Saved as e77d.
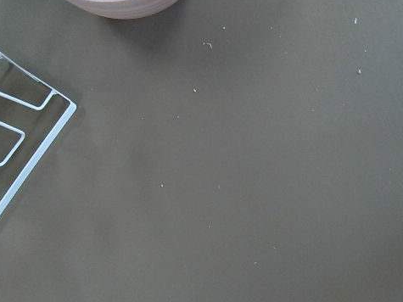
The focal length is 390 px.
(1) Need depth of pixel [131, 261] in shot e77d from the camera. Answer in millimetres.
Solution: 409 mm.
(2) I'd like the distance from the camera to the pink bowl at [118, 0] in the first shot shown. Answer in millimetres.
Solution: 364 mm.
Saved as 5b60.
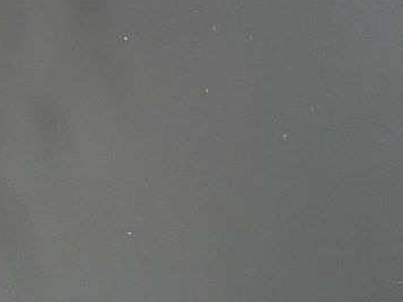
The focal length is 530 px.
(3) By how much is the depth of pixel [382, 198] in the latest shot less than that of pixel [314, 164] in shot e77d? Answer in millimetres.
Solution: 62 mm.
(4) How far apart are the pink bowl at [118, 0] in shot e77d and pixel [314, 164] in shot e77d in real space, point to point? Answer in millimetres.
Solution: 250 mm.
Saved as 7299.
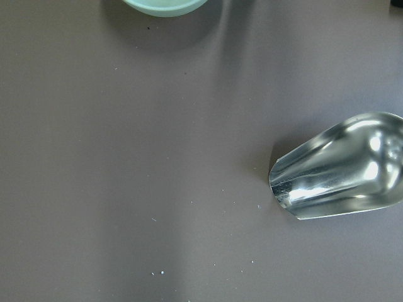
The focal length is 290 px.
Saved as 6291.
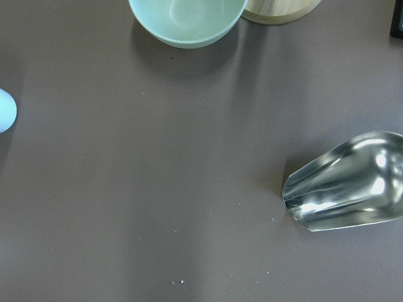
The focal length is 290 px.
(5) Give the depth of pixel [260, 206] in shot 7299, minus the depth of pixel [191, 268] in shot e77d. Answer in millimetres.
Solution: -74 mm.
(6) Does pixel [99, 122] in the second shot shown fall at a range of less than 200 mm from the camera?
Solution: No.
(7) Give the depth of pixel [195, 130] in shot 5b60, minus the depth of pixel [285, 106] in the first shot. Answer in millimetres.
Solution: -72 mm.
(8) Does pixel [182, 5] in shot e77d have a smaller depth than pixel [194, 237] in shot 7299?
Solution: No.
